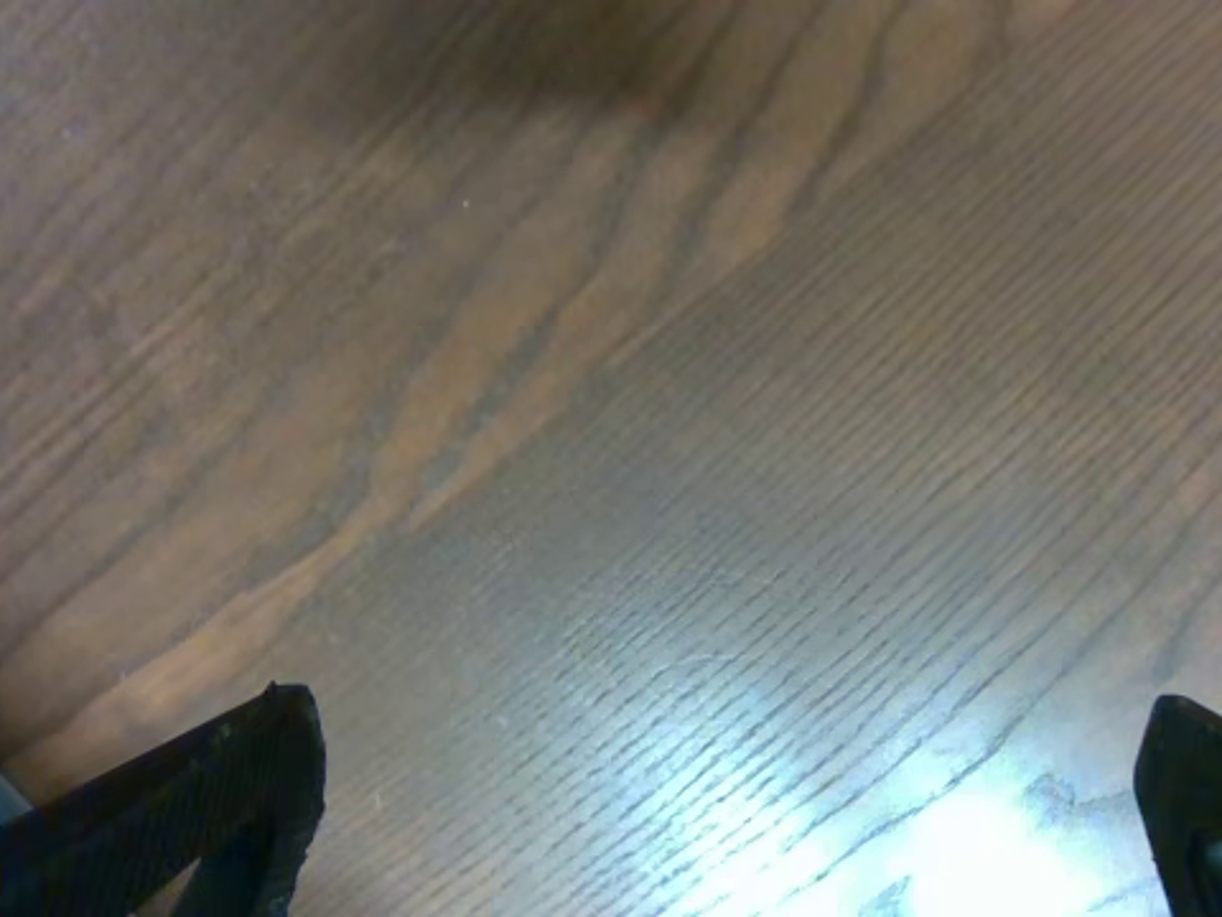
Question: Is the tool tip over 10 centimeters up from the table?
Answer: Yes.

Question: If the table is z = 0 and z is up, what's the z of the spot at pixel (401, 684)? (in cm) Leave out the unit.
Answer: 0.0

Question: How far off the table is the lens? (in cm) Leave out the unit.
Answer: 24.0

